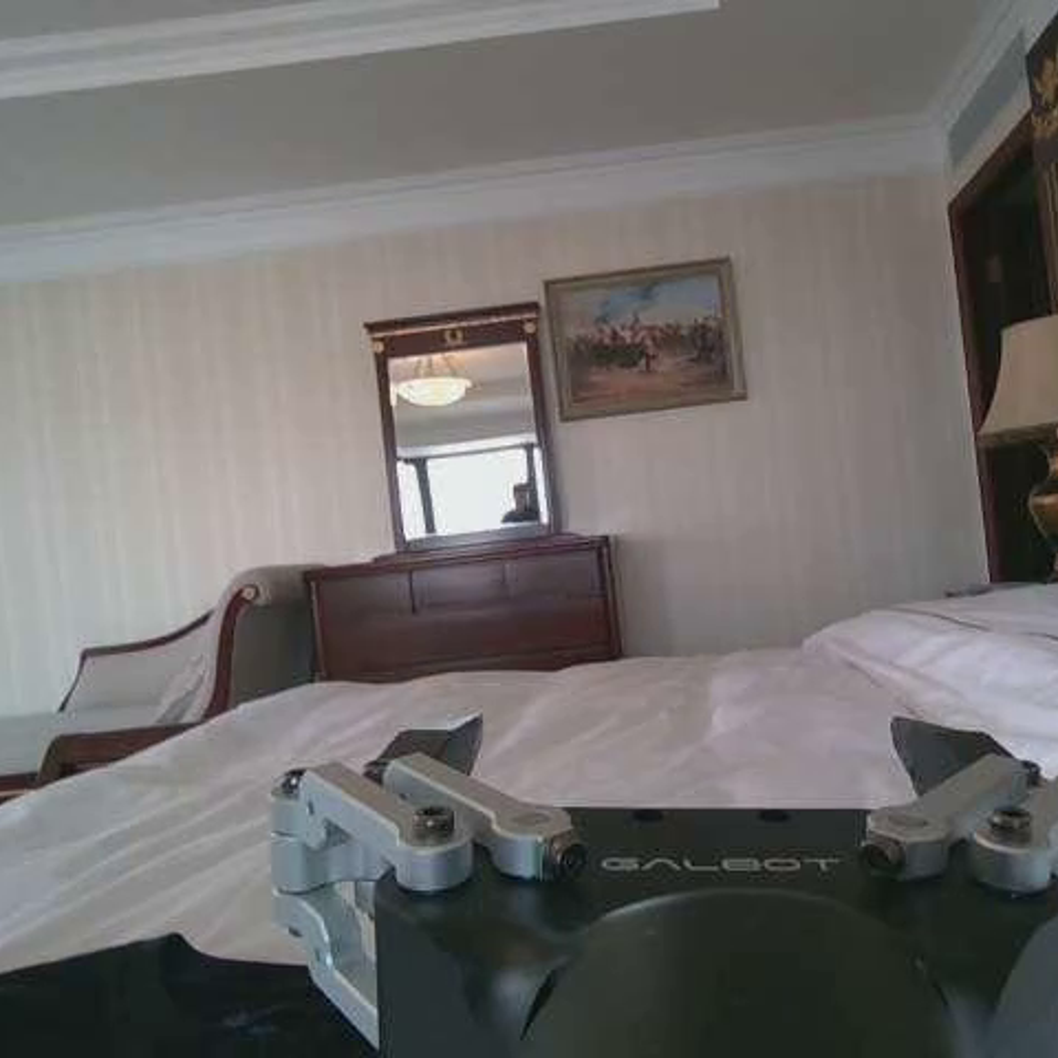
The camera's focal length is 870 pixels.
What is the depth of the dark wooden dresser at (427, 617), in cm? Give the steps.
Real size ≈ 108.5 cm
Edges: (316, 632), (613, 594)
Size in the image = √((613 − 316)² + (632 − 594)²) = 299 px
Depth = focal length × real size / size in the image = 870 × 108.5 / 299 = 315.7 cm
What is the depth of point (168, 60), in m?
2.580
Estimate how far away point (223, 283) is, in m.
3.547
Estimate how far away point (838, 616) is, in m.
3.517
